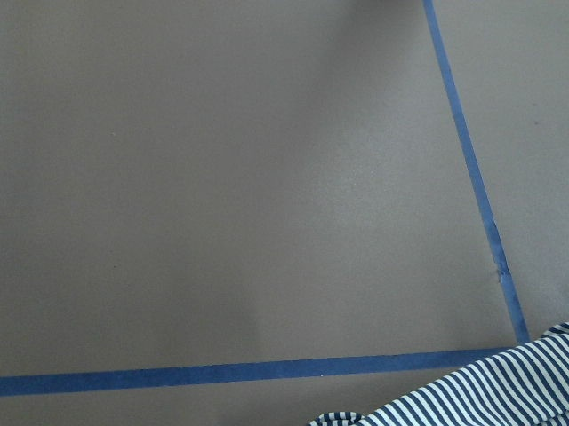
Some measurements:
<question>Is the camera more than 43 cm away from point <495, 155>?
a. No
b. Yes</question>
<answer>a. No</answer>
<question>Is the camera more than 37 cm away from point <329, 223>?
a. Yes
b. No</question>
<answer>b. No</answer>
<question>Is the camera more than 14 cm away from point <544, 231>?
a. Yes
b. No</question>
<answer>a. Yes</answer>
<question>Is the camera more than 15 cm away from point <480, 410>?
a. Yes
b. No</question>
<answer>a. Yes</answer>
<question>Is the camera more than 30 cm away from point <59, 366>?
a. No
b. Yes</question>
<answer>a. No</answer>
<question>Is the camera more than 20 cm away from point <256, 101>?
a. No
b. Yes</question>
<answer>b. Yes</answer>
